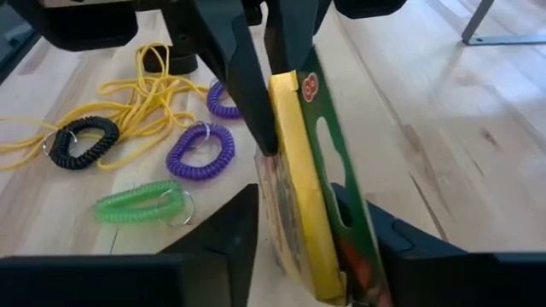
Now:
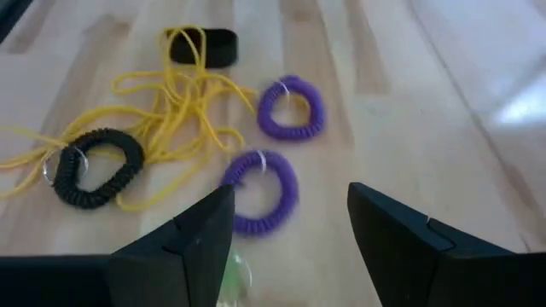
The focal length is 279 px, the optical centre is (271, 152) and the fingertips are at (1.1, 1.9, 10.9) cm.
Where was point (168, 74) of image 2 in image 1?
[140, 77]
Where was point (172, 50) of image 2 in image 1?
[144, 62]
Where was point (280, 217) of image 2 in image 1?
[219, 167]
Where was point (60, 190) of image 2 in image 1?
[54, 157]
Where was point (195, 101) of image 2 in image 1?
[159, 93]
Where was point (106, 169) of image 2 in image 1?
[90, 144]
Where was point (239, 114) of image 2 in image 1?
[195, 103]
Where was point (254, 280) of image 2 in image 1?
[197, 209]
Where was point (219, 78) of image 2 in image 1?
[179, 79]
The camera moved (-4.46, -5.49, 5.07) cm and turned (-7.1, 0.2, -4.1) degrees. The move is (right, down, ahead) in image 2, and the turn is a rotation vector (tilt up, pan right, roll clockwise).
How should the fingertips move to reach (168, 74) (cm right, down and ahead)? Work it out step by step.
Match in image 1: (140, 77)
Lens distortion: small
Without the rotation = (140, 77) rotated by (7.1, -0.2, 4.1) degrees = (140, 28)
Parallax in y = 28 - 74 = -46 px
Pixels from centre = 28 - 152 = -124 px
Depth = (focal length · move down - pixels from centre · move ahead) / parallax = (279 · (-5.49) - (-124) · 5.07) / (-46) = (-1531.71 - (-628.68)) / (-46) = -903.03 / (-46) = 19.6 cm
Right of the camera = (x - centre x) · depth / focal length = (168 - 271) · 19.6 / 279 = -7.2 cm
Down from the camera = (y - centre y) · depth / focal length = (74 - 152) · 19.6 / 279 = -5.5 cm
Offset = (right, down, depth) - fingertips = (-7.2, -5.5, 19.6) - (1.1, 1.9, 10.9) = (-8.3, -7.4, 8.7) cm
Between the fingers? no
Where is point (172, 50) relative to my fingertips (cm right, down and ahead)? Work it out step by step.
Match in image 1: (144, 62)
Lens distortion: small
Without the rotation = (144, 62) rotated by (7.1, -0.2, 4.1) degrees = (145, 12)
Parallax in y = 12 - 50 = -38 px
Pixels from centre = 12 - 152 = -140 px
Depth = (focal length · move down - pixels from centre · move ahead) / parallax = (279 · (-5.49) - (-140) · 5.07) / (-38) = (-1531.71 - (-709.8)) / (-38) = -821.91 / (-38) = 21.6 cm
Right of the camera = (x - centre x) · depth / focal length = (172 - 271) · 21.6 / 279 = -7.7 cm
Down from the camera = (y - centre y) · depth / focal length = (50 - 152) · 21.6 / 279 = -7.9 cm
Offset = (right, down, depth) - fingertips = (-7.7, -7.9, 21.6) - (1.1, 1.9, 10.9) = (-8.8, -9.8, 10.7) cm
Between the fingers? no
